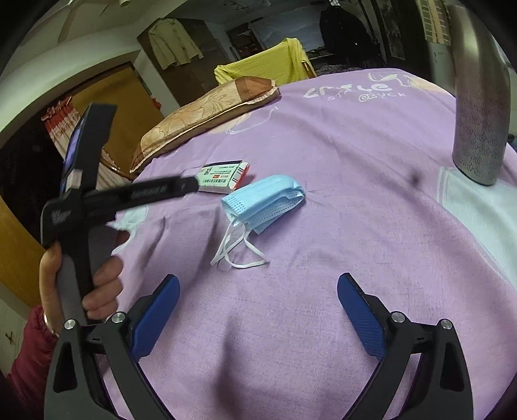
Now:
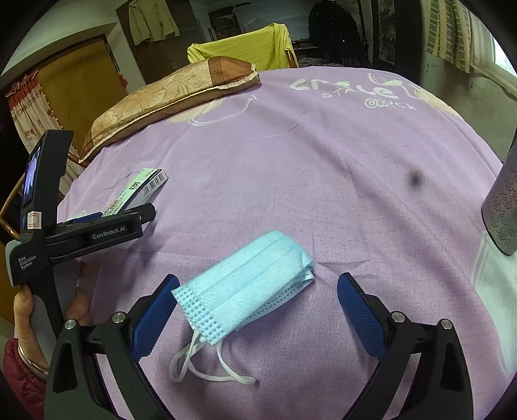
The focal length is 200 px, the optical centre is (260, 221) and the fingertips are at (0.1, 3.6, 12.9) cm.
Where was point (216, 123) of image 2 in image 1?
[248, 130]
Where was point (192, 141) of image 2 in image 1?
[231, 144]
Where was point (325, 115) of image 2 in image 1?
[326, 113]
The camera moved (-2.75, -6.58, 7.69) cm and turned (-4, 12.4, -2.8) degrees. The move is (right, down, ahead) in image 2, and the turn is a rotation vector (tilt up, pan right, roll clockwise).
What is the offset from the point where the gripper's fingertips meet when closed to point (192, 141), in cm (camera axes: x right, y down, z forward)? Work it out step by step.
In image 1: (231, 144)
Lens distortion: large, but it mostly cancels out here
Corrected for the turn = (231, 144) rotated by (4, -12.4, 2.8) degrees = (188, 120)
Disparity in y = 120 - 141 = -21 px
Pixels from centre = 120 - 221 = -101 px
Depth = (focal length * move down - pixels from centre * move ahead) / disparity = (200 * (-6.58) - (-101) * 7.69) / (-21) = (-1316 - (-776.69)) / (-21) = -539.31 / (-21) = 25.7 cm
Right of the camera ≈ -9.7 cm
Down from the camera ≈ -11.3 cm
From the fingertips = (right, down, depth) - fingertips = (-9.7, -11.3, 25.7) - (0.1, 3.6, 12.9) = (-9.8, -14.9, 12.8) cm
Between the fingers? no
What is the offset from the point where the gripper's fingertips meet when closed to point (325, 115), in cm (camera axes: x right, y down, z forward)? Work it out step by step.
In image 1: (326, 113)
Lens distortion: too large to triangulate
Depth ≈ 22.9 cm
Right of the camera ≈ 8.7 cm
Down from the camera ≈ -14.1 cm
From the fingertips = (right, down, depth) - fingertips = (8.7, -14.1, 22.9) - (0.1, 3.6, 12.9) = (8.6, -17.7, 10.0) cm
Between the fingers? no
